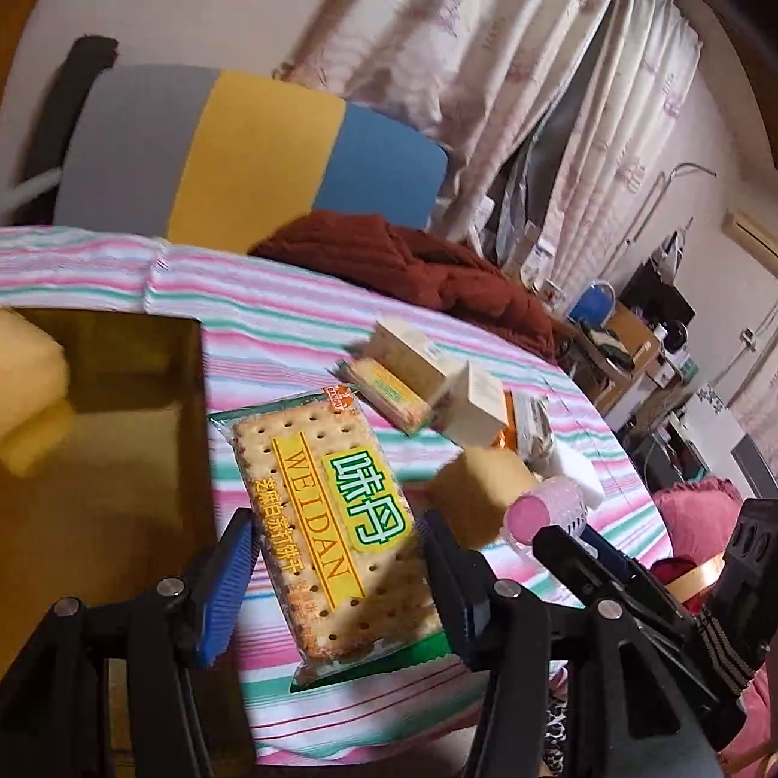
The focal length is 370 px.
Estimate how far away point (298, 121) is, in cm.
75.2
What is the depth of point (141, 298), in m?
0.322
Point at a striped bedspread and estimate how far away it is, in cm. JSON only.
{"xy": [280, 325], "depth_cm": 38.7}
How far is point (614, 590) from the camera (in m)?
0.110
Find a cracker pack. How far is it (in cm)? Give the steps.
Location: (333, 514)
Edge pixels: (263, 553), (409, 508)
Size in the image = √((409 - 263)² + (553 - 508)²) = 153 px
Real size ≈ 4.8 cm
Distance = focal length × real size / size in the image = 370 × 4.8 / 153 = 11.6 cm
